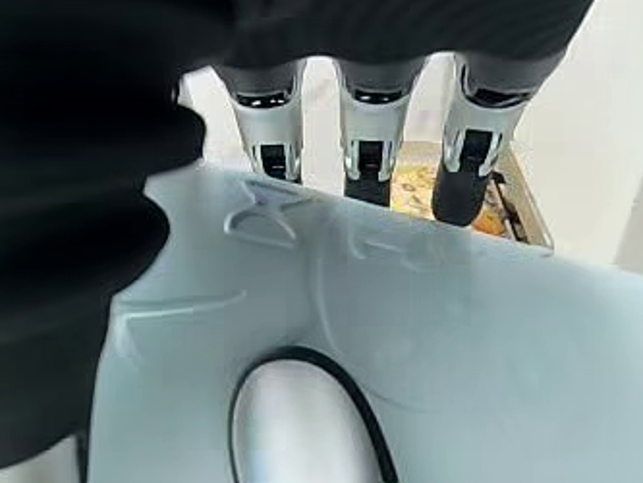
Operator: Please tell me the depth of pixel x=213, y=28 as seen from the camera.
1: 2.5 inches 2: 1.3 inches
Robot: 1
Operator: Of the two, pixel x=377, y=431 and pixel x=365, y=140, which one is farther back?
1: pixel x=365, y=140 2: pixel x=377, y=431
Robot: 1
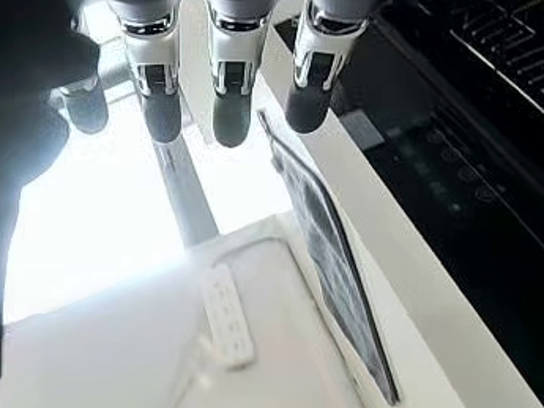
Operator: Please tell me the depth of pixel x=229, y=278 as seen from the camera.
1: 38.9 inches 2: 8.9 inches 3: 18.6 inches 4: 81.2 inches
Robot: 1
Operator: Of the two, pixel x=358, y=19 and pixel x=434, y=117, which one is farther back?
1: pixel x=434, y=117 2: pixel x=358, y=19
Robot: 1
